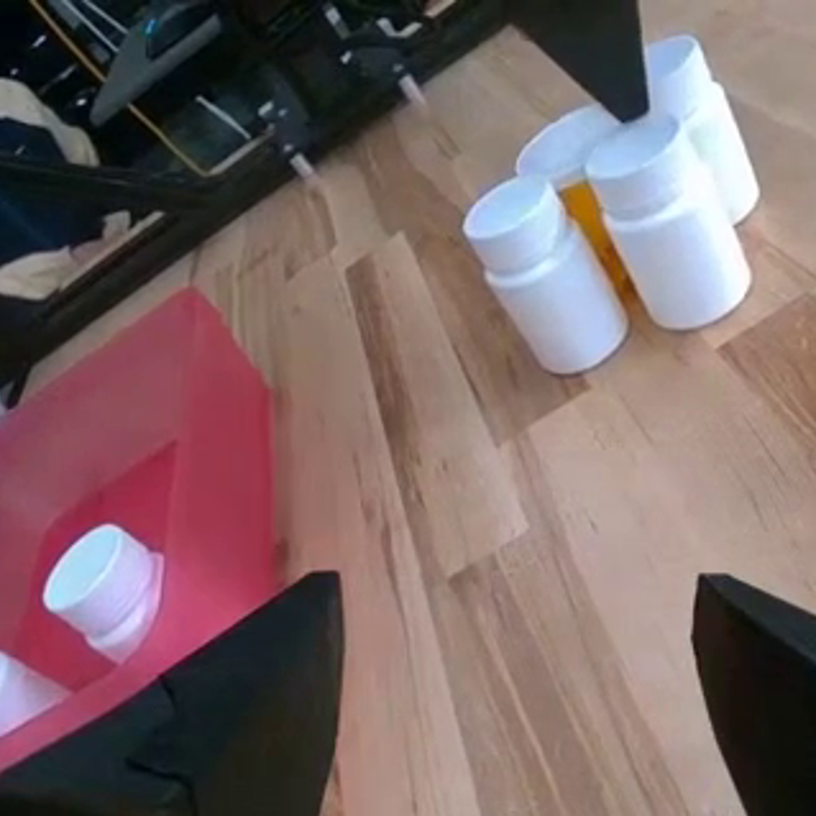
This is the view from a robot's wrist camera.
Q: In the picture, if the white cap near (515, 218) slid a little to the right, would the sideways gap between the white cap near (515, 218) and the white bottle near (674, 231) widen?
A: no
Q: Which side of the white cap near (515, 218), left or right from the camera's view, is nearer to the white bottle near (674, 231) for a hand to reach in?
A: right
